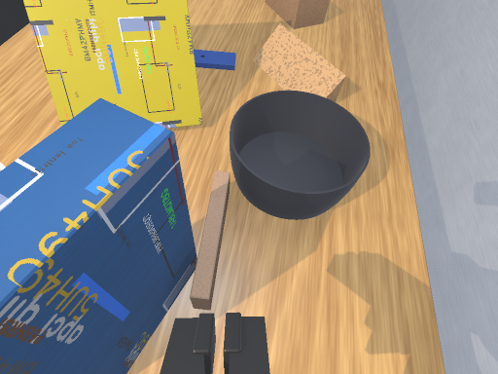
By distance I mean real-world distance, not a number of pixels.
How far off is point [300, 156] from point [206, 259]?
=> 17.2 cm
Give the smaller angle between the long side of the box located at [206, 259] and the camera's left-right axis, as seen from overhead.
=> 85°
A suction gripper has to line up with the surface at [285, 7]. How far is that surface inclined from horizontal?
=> 90°
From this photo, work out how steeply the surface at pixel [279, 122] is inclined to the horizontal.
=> 80°
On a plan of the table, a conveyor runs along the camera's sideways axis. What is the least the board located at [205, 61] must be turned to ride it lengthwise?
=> 1°
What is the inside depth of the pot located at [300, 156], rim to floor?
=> 5.4 cm
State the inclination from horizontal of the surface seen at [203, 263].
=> 0°
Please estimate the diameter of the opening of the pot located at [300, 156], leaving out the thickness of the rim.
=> 13.1 cm
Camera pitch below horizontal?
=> 55°
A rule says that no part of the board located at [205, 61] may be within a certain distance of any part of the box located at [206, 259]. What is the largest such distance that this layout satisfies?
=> 21.4 cm
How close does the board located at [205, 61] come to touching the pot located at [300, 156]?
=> 13.0 cm
